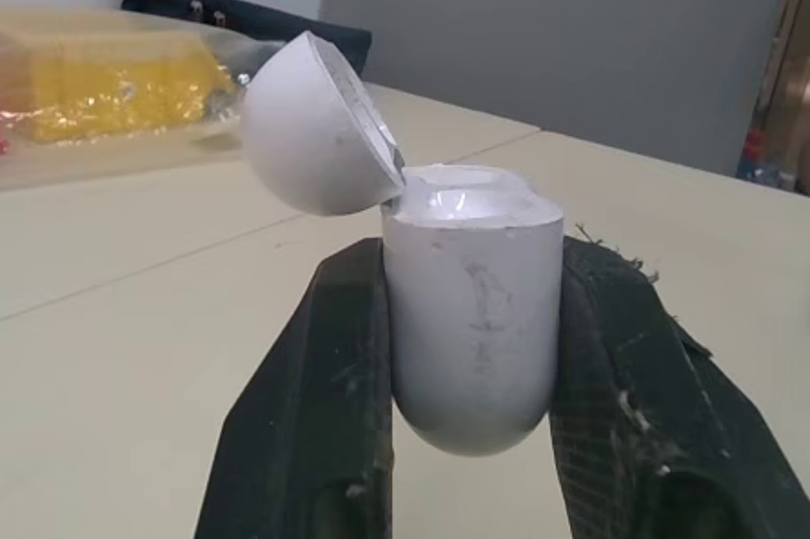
How wide must the gripper open to fit around the lid at [316, 138]? [cm]
Answer: Roughly 1.6 centimeters.
Report the depth value at the lid at [316, 138]. [cm]
Answer: Roughly 7.9 centimeters.
